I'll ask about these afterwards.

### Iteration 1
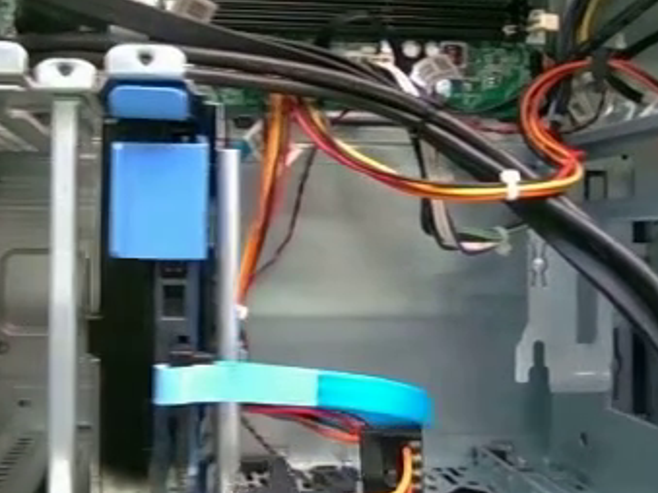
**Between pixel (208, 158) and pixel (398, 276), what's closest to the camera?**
Pixel (208, 158)

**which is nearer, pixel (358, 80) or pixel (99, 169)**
Pixel (99, 169)

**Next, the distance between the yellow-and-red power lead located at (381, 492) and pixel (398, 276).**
Roughly 160 millimeters

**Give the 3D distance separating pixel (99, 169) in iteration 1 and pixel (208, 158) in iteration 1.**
Roughly 26 millimeters


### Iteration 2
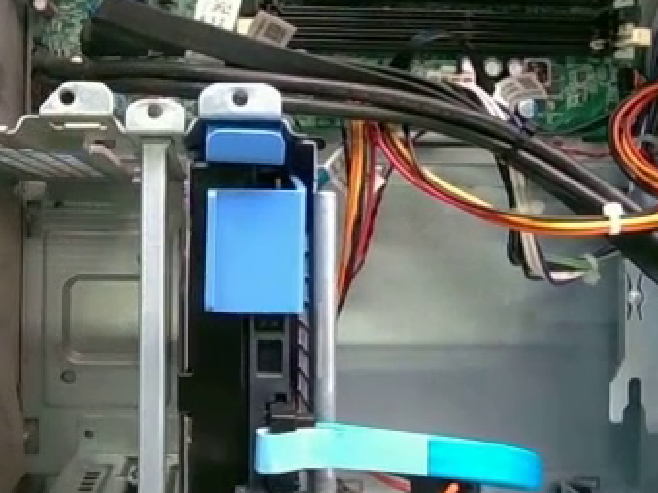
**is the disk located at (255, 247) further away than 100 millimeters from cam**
Yes

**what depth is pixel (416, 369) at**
Roughly 330 millimeters

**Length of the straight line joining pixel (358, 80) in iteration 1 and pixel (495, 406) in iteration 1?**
Roughly 173 millimeters

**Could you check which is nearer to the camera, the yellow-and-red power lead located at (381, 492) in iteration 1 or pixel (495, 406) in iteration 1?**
The yellow-and-red power lead located at (381, 492) in iteration 1

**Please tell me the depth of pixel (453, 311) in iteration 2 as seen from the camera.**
Roughly 333 millimeters

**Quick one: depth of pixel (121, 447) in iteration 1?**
Roughly 173 millimeters

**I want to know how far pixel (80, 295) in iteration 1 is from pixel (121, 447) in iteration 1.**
Roughly 36 millimeters

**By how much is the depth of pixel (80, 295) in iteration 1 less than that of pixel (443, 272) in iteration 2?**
161 millimeters

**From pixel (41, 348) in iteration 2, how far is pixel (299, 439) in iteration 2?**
Roughly 182 millimeters

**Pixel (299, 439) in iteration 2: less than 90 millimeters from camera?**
No

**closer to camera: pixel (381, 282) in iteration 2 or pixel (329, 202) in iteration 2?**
Pixel (329, 202) in iteration 2

